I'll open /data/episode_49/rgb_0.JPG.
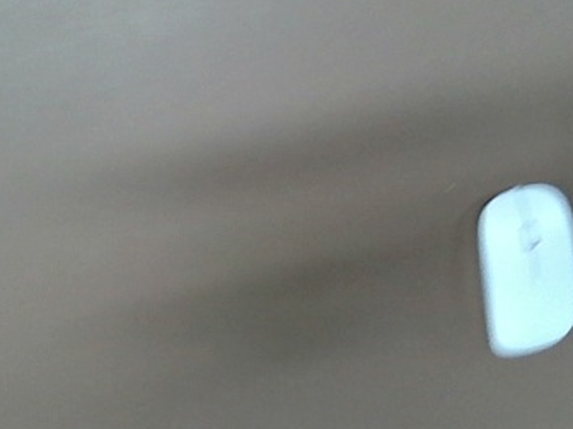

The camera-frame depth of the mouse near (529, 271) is 423 mm.
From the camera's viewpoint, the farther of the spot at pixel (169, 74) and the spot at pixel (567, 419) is the spot at pixel (567, 419).
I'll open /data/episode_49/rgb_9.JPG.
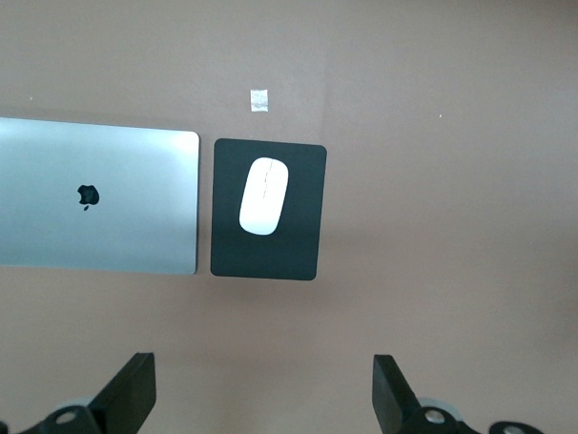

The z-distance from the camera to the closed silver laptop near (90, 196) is 529 mm.
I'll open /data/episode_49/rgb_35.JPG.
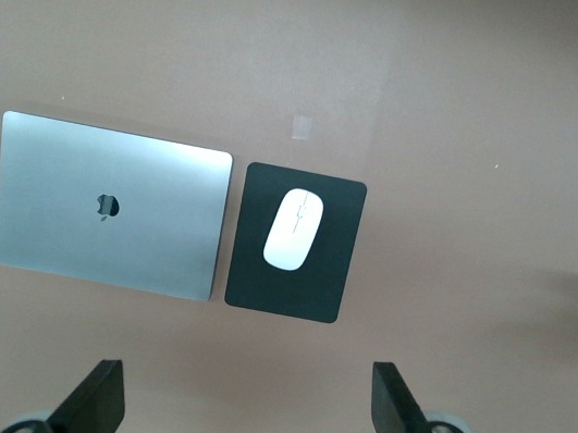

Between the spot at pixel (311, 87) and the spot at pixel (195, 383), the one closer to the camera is the spot at pixel (311, 87).
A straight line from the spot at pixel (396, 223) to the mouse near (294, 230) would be 142 mm long.
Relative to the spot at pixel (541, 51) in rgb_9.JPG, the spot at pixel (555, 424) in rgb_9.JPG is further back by 116 mm.
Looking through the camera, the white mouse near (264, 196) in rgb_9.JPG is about 529 mm away.
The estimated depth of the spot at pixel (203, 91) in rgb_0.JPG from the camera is 388 mm.
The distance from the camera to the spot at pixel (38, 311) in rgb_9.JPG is 564 mm.
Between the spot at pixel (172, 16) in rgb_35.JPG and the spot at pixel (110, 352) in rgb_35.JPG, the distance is 479 mm.
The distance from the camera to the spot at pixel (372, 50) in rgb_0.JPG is 394 mm.
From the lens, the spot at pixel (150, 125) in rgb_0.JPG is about 389 mm away.
